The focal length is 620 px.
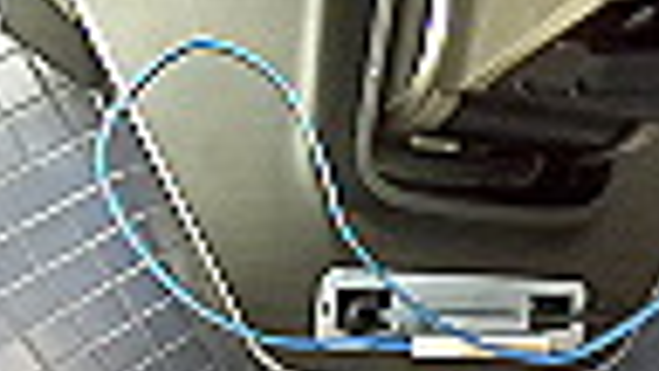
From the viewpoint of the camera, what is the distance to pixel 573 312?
489 mm

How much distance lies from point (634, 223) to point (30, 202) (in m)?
0.59

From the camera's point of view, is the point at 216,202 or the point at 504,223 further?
the point at 504,223

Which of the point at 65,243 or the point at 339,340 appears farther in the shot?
the point at 65,243

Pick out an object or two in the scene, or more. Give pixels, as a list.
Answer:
- thin blue cable (113, 202)

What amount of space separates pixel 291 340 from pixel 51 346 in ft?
1.38

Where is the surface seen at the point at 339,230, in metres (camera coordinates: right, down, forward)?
(0.007, 0.030, 0.417)

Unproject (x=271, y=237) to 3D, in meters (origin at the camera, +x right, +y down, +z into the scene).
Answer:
(-0.038, 0.034, 0.403)

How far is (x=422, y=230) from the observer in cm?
44.4

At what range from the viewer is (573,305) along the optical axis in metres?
0.49

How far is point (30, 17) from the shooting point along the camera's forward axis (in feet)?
1.35

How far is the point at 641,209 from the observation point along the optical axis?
1.700 ft

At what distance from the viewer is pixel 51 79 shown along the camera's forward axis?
2.101ft

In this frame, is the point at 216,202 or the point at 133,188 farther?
the point at 133,188

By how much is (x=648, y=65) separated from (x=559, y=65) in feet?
0.15

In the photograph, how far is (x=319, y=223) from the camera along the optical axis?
16.26 inches

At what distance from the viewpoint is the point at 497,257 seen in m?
0.47

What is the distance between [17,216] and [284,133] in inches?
15.39
